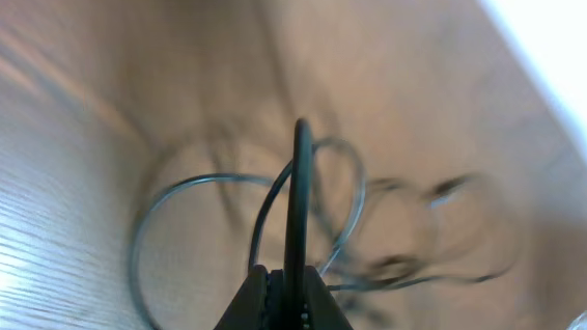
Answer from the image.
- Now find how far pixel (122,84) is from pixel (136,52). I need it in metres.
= 0.024
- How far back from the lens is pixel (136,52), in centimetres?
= 22.2
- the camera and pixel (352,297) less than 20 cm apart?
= No.
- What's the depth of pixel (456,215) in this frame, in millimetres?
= 436
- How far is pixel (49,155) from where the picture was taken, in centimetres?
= 19.8
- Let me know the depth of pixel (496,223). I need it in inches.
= 19.3
